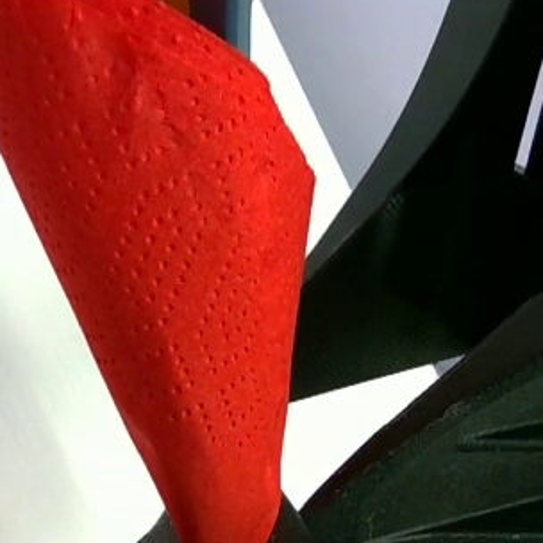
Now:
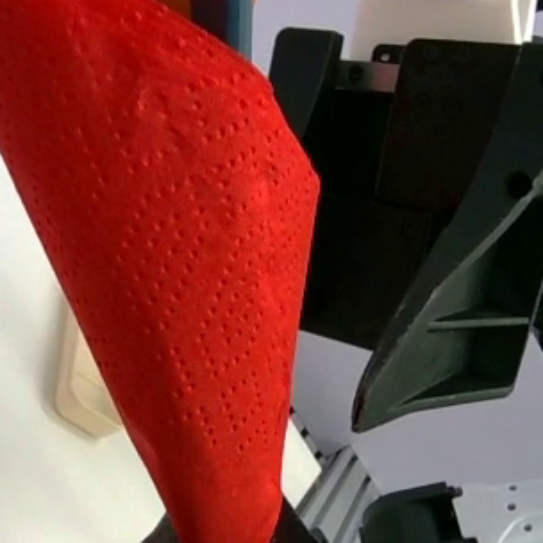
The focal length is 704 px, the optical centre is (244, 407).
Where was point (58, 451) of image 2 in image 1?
hidden
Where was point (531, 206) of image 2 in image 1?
moved
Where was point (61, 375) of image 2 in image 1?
hidden
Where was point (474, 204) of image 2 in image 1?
moved
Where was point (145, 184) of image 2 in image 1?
moved
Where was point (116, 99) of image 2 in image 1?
moved
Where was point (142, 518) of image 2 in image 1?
hidden
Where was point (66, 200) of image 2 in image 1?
on the gripper
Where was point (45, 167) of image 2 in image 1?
on the gripper
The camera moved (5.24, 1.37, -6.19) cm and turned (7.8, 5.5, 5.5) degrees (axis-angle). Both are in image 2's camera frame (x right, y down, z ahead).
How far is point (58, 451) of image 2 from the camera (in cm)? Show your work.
Match in image 1: hidden, so can't triangulate
Estimated depth ≈ 42.5 cm
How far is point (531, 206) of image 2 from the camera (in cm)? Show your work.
Match in image 1: it moved, so can't triangulate
Estimated depth ≈ 20.5 cm
